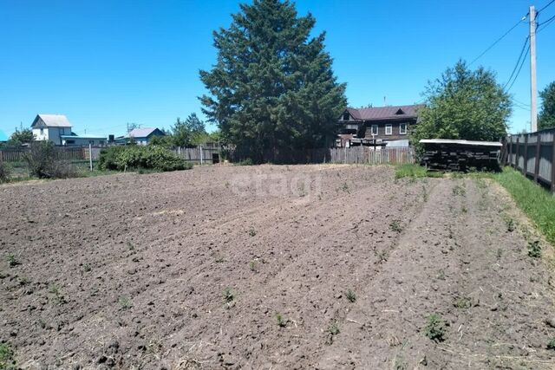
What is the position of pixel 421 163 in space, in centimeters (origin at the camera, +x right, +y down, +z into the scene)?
(850, -128, 2433)

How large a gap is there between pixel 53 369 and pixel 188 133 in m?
54.3

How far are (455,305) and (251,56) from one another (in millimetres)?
35679

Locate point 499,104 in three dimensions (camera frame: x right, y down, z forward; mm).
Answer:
(17740, -6432, 32969)

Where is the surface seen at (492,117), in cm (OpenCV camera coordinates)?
(1400, -439, 2686)

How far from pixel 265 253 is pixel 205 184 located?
1183 cm

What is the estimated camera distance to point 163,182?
1886cm

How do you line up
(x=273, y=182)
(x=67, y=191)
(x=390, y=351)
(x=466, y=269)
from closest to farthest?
(x=390, y=351) → (x=466, y=269) → (x=67, y=191) → (x=273, y=182)

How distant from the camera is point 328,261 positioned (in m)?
5.75

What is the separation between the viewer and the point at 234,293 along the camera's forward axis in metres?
4.72

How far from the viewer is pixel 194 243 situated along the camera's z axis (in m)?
7.01

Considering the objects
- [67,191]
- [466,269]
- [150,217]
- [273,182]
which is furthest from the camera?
[273,182]

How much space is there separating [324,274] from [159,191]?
10797mm

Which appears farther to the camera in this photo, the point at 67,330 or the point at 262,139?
the point at 262,139

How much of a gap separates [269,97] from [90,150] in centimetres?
1506

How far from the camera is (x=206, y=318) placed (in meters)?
4.14

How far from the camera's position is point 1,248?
708 centimetres

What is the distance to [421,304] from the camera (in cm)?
431

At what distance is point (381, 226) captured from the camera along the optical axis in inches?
307

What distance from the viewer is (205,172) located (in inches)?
1032

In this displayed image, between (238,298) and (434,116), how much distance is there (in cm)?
2458

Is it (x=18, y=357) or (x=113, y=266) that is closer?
(x=18, y=357)

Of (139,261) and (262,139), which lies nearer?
(139,261)
